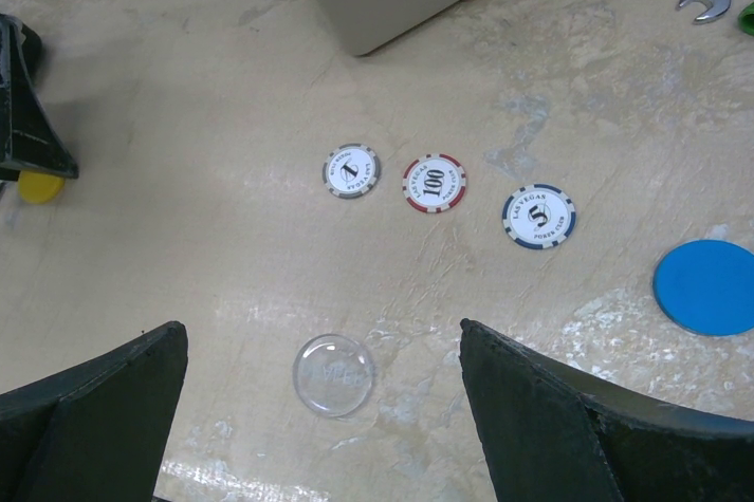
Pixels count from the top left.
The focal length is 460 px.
the blue disc located at (709,274) offset from fingertips along pointing direction: 7.2 cm
viewer distance to the yellow disc located at (39,185): 39.5 cm
lateral correction for the yellow disc located at (39,185): left
end effector lateral offset to the blue disc located at (709,274): right: 20.1 cm
